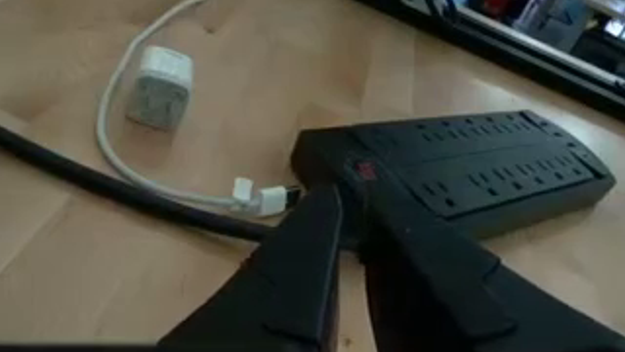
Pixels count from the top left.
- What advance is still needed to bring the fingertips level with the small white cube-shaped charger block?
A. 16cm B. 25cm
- B
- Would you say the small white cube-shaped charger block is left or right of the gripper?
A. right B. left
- B
